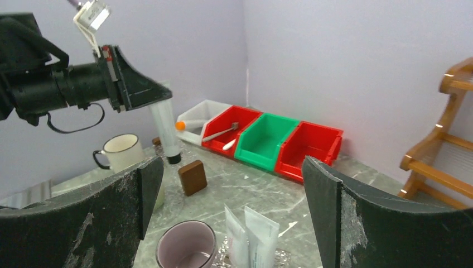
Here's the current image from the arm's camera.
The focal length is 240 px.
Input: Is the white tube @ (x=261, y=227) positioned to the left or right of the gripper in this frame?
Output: Right
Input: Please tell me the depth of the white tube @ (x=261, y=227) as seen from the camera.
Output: 0.294m
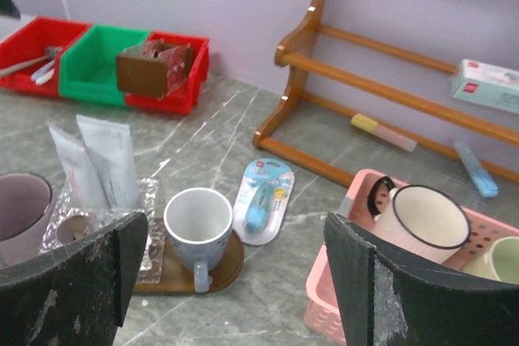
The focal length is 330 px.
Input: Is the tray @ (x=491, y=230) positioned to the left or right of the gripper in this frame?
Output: Right
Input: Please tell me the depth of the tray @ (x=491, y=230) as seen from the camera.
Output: 0.397m
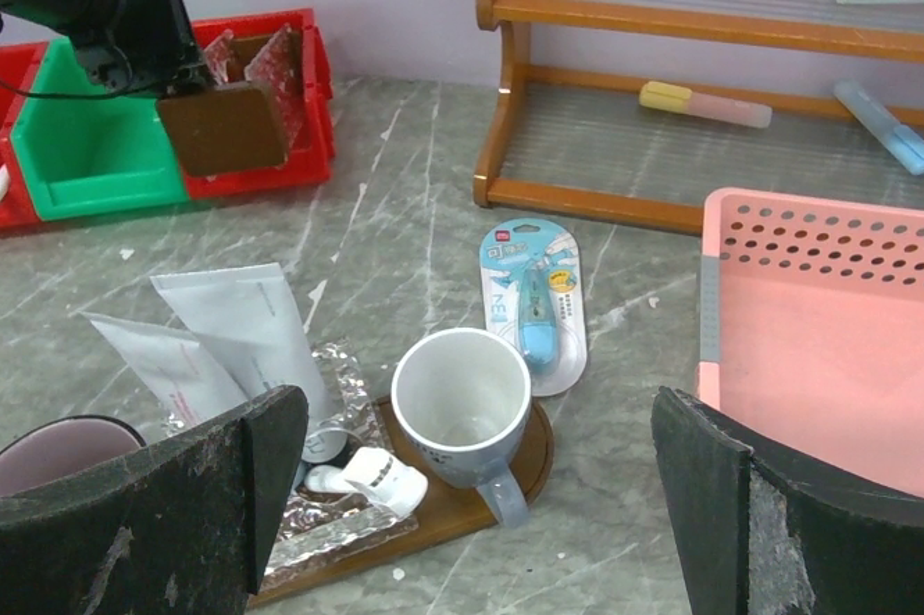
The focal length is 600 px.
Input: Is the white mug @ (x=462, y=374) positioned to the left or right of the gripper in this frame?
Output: Left
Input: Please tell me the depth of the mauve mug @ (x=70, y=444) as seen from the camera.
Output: 0.300m
